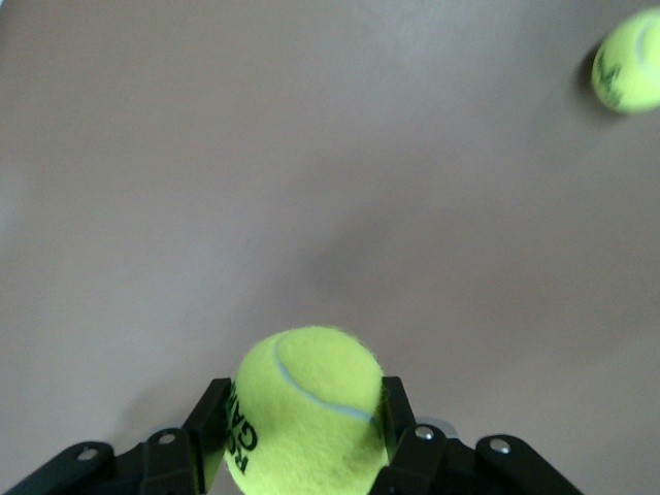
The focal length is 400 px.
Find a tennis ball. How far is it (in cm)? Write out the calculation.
Pixel: (303, 406)
Edge pixels: (227, 410), (380, 410)
Size in the image = 380 − 227 = 153 px
True size ≈ 5.5 cm
Depth = focal length × true size ÷ size in the image = 400 × 5.5 ÷ 153 = 14.4 cm
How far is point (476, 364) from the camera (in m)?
0.46
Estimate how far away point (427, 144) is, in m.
0.38
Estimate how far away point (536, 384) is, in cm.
45.7
